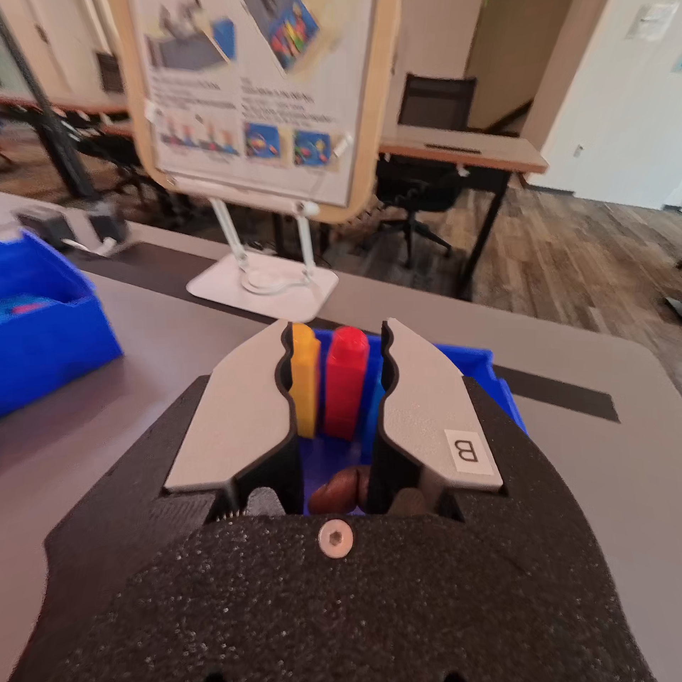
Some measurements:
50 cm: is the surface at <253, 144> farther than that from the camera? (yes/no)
no
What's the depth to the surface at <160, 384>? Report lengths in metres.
0.34
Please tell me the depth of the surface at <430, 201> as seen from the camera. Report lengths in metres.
1.76
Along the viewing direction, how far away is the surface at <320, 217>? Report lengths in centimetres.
36
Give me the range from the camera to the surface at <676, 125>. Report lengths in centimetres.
294
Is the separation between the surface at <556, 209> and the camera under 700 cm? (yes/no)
yes
